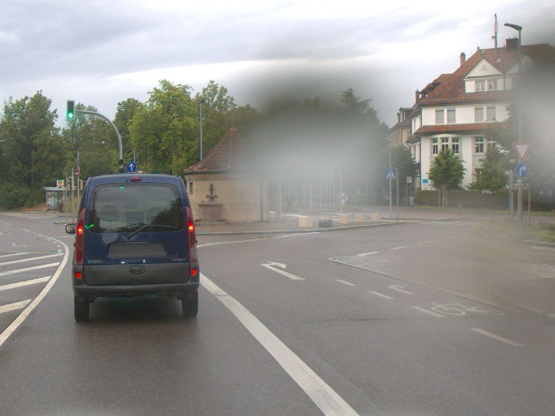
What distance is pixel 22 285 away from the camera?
14.3m

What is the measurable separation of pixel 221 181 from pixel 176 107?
34146 millimetres

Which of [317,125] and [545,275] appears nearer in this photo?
[545,275]

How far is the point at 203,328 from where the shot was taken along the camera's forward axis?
903 centimetres

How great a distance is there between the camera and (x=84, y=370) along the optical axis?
862 centimetres

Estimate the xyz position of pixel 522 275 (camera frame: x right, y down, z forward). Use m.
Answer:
(5.29, 1.38, 16.75)

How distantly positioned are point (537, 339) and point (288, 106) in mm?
57713

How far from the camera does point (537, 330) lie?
30.9ft

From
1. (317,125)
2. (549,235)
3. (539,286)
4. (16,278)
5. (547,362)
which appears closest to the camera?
(547,362)

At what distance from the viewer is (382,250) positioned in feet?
80.3

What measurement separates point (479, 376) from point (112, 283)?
167 inches

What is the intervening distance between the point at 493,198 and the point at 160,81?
3526 cm

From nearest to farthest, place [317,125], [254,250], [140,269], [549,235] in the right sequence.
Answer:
[140,269] < [254,250] < [549,235] < [317,125]

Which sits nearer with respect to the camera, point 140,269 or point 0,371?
point 0,371

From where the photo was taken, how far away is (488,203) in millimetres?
78355

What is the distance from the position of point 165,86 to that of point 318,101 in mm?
16051

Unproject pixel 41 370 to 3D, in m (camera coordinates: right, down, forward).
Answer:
(-2.17, 1.43, 6.86)

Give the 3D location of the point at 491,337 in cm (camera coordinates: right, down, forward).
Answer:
(244, 141, 883)

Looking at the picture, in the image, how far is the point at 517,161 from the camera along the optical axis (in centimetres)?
3535

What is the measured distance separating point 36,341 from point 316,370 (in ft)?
11.0

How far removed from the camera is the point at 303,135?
68149mm

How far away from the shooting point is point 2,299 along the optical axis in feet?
39.5

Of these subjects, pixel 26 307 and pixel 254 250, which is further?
pixel 254 250
